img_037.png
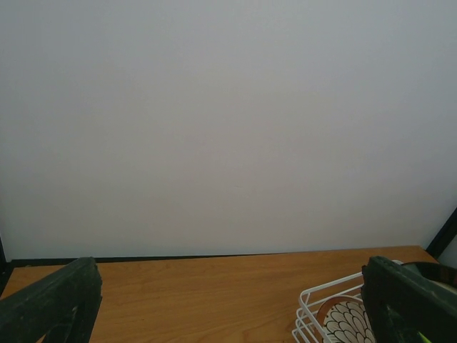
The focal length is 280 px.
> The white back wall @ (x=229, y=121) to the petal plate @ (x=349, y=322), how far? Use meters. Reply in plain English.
The vector from the white back wall @ (x=229, y=121) to the petal plate @ (x=349, y=322) has a length of 0.397 m.
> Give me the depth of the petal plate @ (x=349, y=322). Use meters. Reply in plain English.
The scene depth at the petal plate @ (x=349, y=322) is 0.444 m.
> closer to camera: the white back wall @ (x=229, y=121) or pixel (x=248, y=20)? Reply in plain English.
For the white back wall @ (x=229, y=121) versus pixel (x=248, y=20), closer to the camera is pixel (x=248, y=20).
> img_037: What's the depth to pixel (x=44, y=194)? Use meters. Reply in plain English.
The z-distance from the camera to pixel (x=44, y=194) is 0.515 m.
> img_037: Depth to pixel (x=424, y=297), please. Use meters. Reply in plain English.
The camera is separated from pixel (x=424, y=297) by 0.065 m.
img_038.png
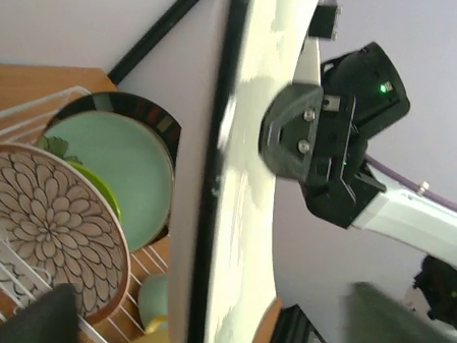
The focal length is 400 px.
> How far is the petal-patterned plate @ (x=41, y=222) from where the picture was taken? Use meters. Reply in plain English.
In camera coordinates, the petal-patterned plate @ (x=41, y=222) has a depth of 0.396 m.
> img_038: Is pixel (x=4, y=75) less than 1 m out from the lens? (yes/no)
yes
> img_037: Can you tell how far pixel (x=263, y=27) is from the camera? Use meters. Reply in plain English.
From where the picture was taken, pixel (x=263, y=27) is about 0.461 m away.
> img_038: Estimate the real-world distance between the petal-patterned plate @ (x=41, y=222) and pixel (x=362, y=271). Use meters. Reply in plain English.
Taking depth into account, the petal-patterned plate @ (x=41, y=222) and pixel (x=362, y=271) are 0.742 m apart.
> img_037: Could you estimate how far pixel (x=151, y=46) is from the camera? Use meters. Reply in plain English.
Measured from the camera, pixel (x=151, y=46) is 0.436 m away.
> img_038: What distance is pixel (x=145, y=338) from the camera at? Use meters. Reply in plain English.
Pixel (x=145, y=338) has a depth from the camera of 0.485 m.
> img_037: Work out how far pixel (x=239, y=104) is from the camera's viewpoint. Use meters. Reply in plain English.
Pixel (x=239, y=104) sits 0.517 m from the camera.
